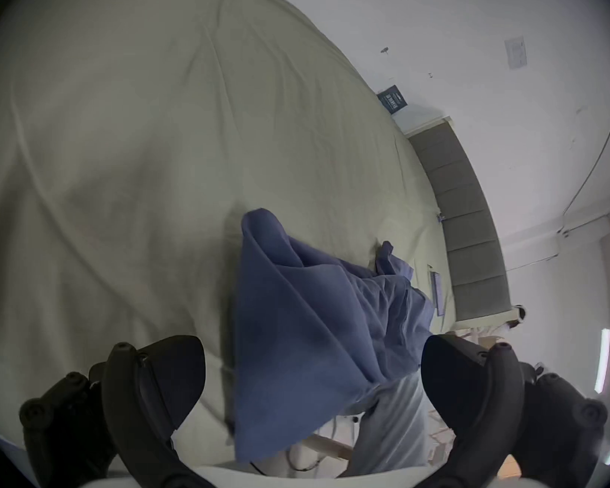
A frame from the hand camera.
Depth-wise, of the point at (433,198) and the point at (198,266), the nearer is the point at (198,266).
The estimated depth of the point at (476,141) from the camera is 115.8 centimetres.
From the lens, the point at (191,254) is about 11.5 centimetres away.
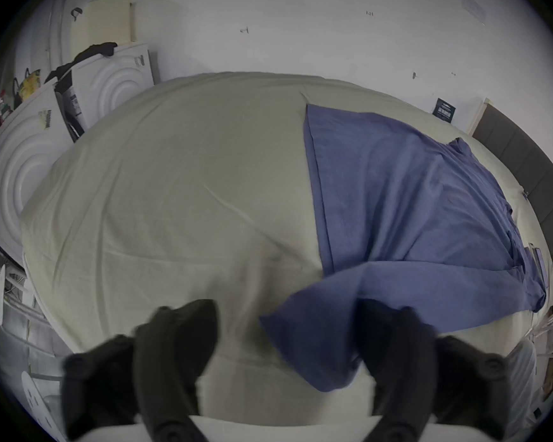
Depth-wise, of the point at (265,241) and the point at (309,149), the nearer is the point at (265,241).
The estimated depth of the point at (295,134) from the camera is 27.1 centimetres.
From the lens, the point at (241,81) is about 53.5 centimetres away.
